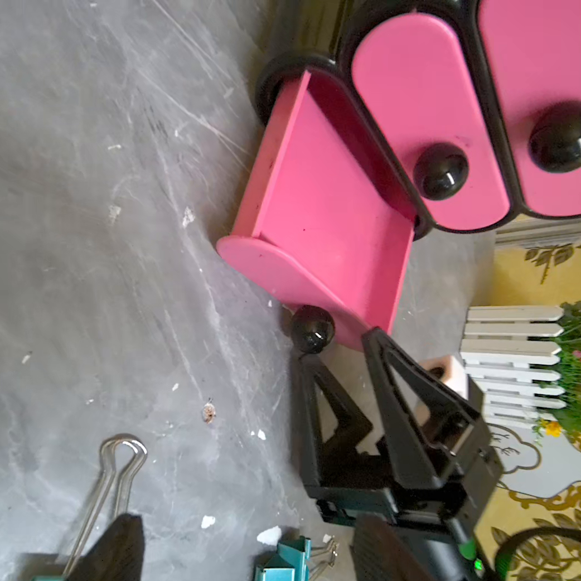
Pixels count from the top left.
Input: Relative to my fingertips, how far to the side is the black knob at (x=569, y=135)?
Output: right: 158 mm
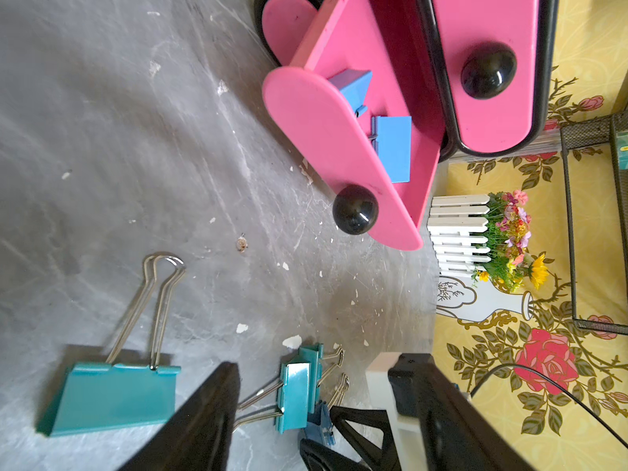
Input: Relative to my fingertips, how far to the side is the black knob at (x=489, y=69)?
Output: right: 104 mm
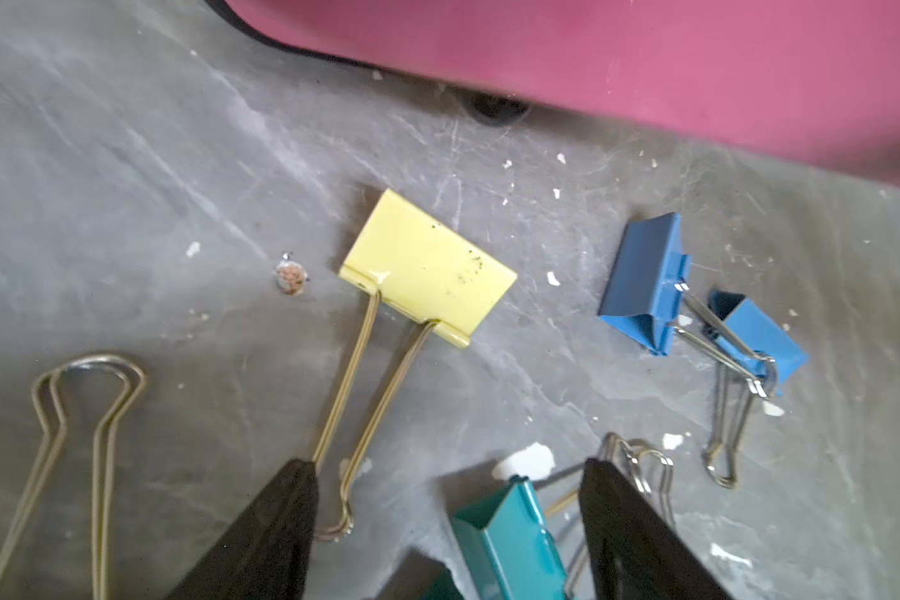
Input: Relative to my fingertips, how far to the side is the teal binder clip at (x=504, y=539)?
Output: right: 20 mm
